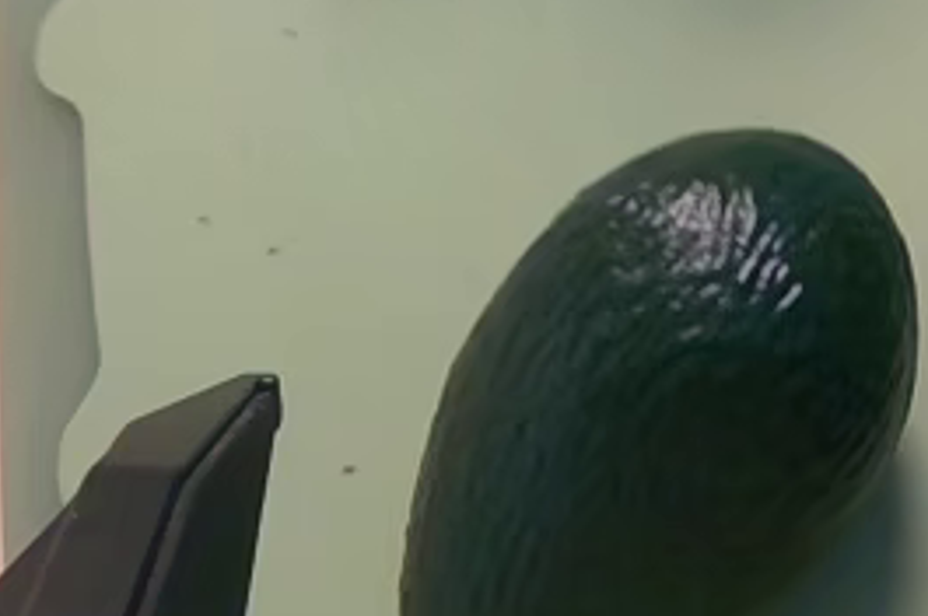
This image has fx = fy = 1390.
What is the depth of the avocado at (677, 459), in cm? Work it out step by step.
Actual size ≈ 5.2 cm
Edges: (484, 308), (804, 559)
Size in pixels = √((804 - 484)² + (559 - 308)²) = 407 px
Depth = focal length × actual size / size in pixels = 1390 × 5.2 / 407 = 17.8 cm
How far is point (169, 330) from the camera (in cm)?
25.3
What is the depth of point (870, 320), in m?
0.169
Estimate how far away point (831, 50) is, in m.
0.241
